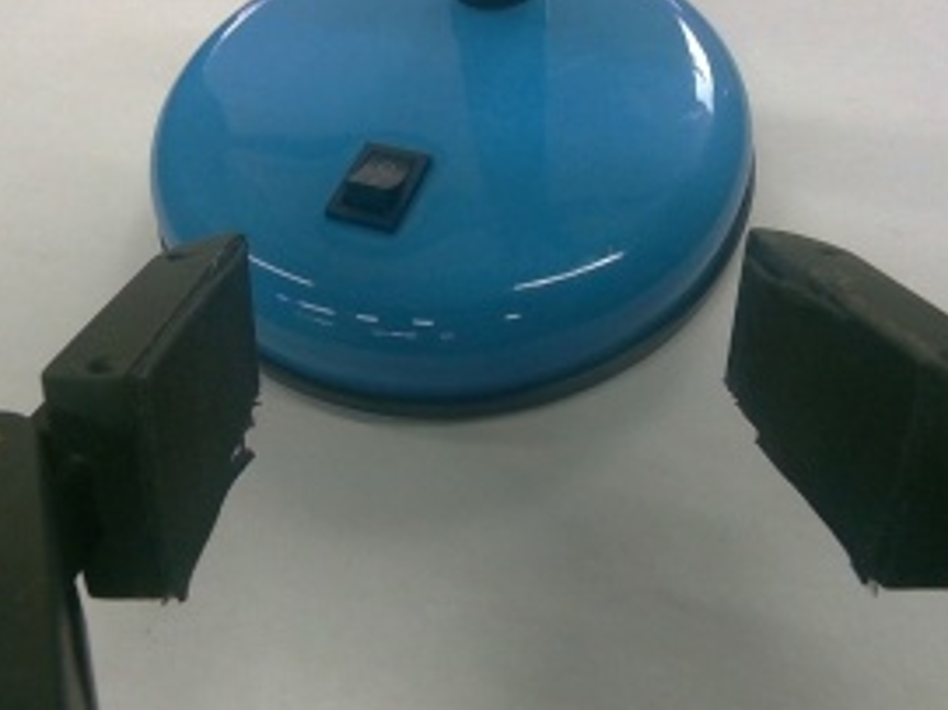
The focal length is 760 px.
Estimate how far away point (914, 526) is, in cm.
7.5
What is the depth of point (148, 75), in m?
0.228
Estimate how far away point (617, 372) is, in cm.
15.6
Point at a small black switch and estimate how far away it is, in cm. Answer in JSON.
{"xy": [386, 173], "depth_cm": 15.6}
